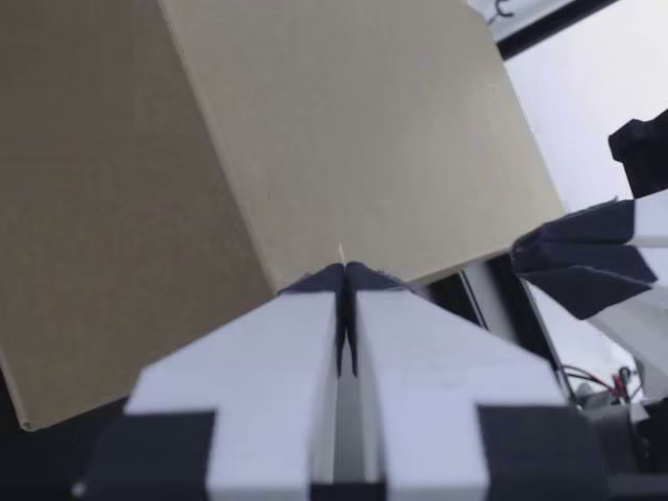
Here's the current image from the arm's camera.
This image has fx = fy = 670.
Which sits closer to the camera, the point at (373, 157) or the point at (410, 102), in this frame? Answer in a sentence.
Comparing how far the point at (373, 157) and the point at (410, 102) are from the camera, the nearer is the point at (373, 157).
Between the point at (581, 166) and the point at (373, 231), which is at greater depth? Answer in a sentence.
Depth comparison of the point at (581, 166) and the point at (373, 231): the farther is the point at (581, 166).
From the camera, how far is the point at (79, 438)? Measure in metres. Answer in a sentence.
The estimated depth of the point at (79, 438) from the camera is 0.254 m.
From where this photo was taken, how far away is the point at (540, 328)? Measure in metres. Answer in a sentence.
The point at (540, 328) lies at roughly 0.716 m from the camera.
Range to the point at (590, 146)? Measure in metres. Answer in a sentence.
The z-distance from the camera to the point at (590, 146) is 0.764 m.
I'm wondering how far the point at (373, 157) is from the point at (581, 166). Measure in metres. Answer in a sentence.
From the point at (581, 166) to the point at (373, 157) it is 0.581 m.
How far does the point at (410, 102) sit from the point at (590, 146)? Measure in metres. Answer in a sentence.
Measured in 3D, the distance from the point at (590, 146) to the point at (410, 102) is 0.510 m.
